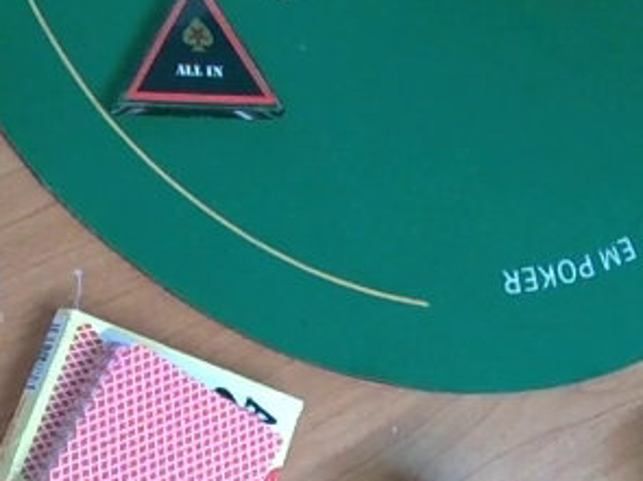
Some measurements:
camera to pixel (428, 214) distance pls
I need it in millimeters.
373 mm
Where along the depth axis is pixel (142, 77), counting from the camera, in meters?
0.327 m
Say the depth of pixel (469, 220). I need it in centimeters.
38.0 cm
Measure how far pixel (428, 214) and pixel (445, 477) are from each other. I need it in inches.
4.3 in
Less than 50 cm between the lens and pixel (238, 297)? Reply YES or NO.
YES
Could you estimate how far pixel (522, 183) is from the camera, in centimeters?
39.5 cm
